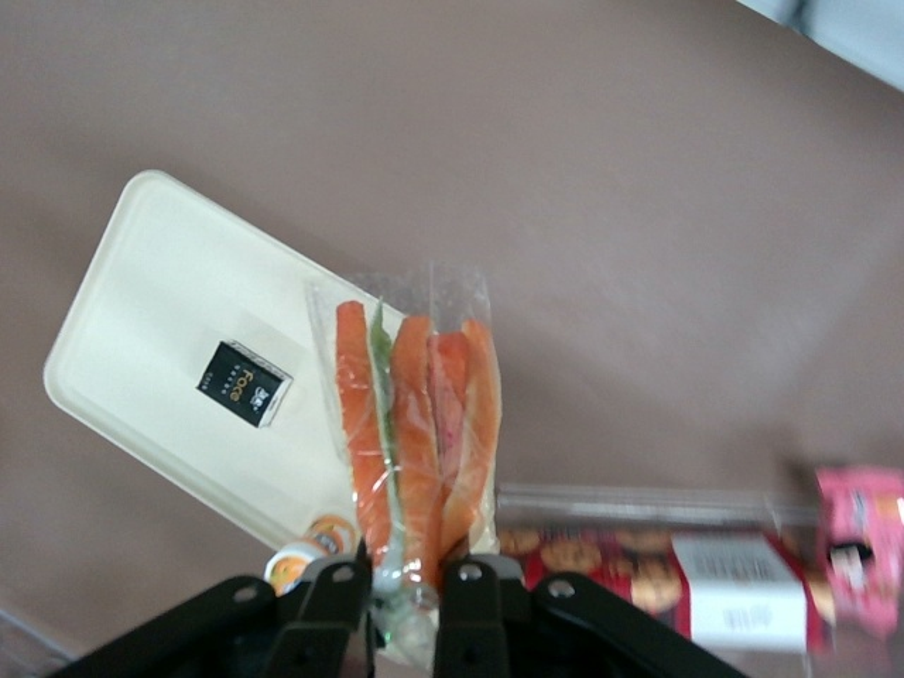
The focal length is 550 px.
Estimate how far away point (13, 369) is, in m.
0.58
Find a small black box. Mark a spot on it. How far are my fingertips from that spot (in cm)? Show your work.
Where the fingertips would meet: pixel (424, 526), depth ~ 15.5 cm
Small black box: pixel (240, 380), depth ~ 50.2 cm
Ahead = object depth - fingertip depth = 50.2 - 15.5 = 34.7 cm
Right of the fingertips ~ -19.1 cm
Down from the fingertips ~ -1.5 cm
Total distance = sqrt(ahead**2 + right**2 + down**2) = sqrt(34.7**2 + (-19.1)**2 + (-1.5)**2) = 39.6 cm
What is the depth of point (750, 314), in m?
0.46
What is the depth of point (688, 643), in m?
0.09
